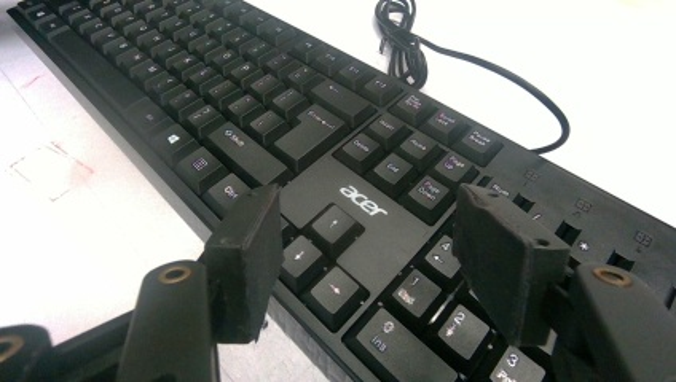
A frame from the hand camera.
Point (399, 247) and point (206, 38): which is further from the camera?
point (206, 38)
Point (526, 77) and the keyboard at pixel (239, 88): which is further from the camera?
point (526, 77)
Point (112, 177) and point (144, 257): which is further from the camera?
point (112, 177)
Point (523, 274) and point (257, 51): which is further from the camera?
point (257, 51)
how far away is the keyboard at pixel (239, 88) from point (257, 51)
Measure in cm. Leave out the unit.
3.0
How far is point (206, 38) located from point (526, 77)? Measure in cm. Leave out the unit.
21.1
